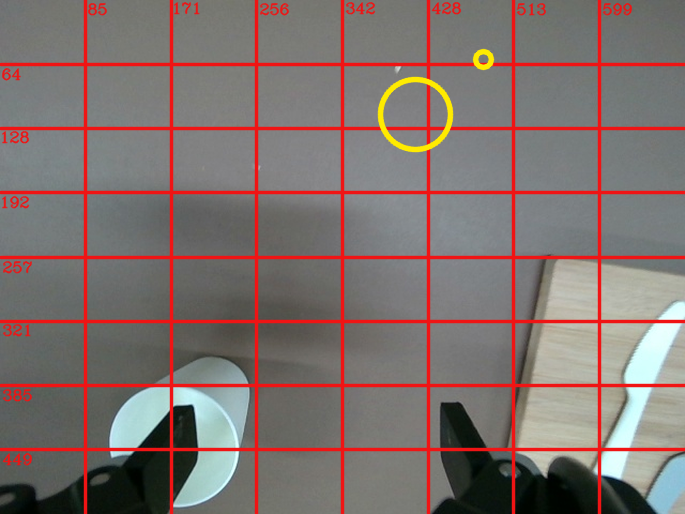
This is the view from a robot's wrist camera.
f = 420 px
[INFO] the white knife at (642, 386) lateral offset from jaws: right: 234 millimetres
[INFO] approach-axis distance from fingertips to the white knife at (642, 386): 134 millimetres
